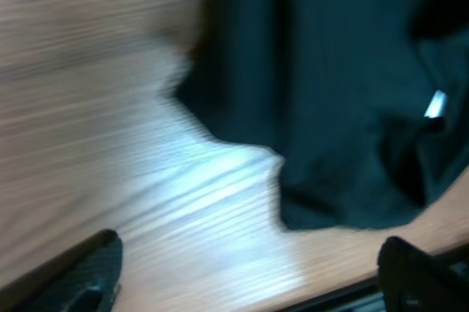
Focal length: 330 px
To get my fingers lined up with the black garment at [348, 32], which way and how far do I move sideways? Roughly is fine.
6cm to the right

To get my fingers lined up with the small white tag at [437, 103], which way and how far do I move sideways? Roughly is fine.
13cm to the right

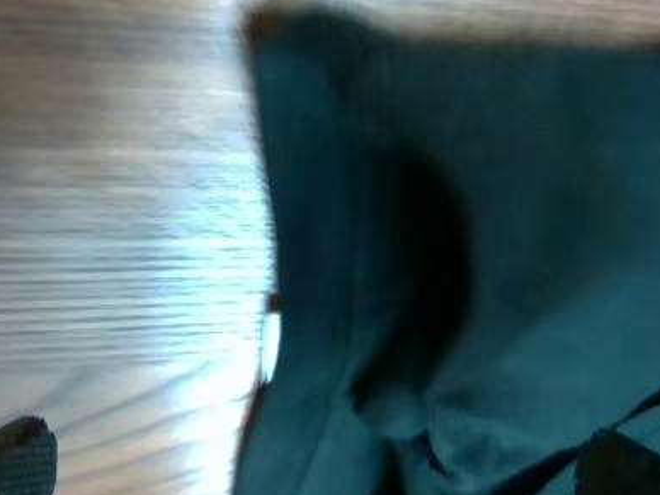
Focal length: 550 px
To get my fingers lined up with the fabric at [565, 210], which way and how far do I move sideways? Roughly is fine.
6cm to the right

